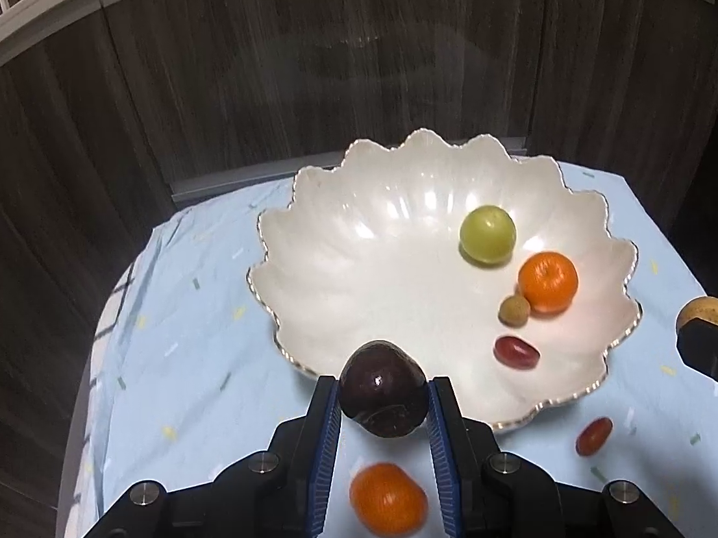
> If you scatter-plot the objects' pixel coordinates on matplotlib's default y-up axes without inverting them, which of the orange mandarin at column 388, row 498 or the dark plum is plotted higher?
the orange mandarin
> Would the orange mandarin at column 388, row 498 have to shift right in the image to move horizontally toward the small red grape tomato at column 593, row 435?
yes
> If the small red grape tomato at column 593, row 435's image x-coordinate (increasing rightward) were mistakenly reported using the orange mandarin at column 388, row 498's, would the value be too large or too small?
too small
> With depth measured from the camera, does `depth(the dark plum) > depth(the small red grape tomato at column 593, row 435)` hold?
no
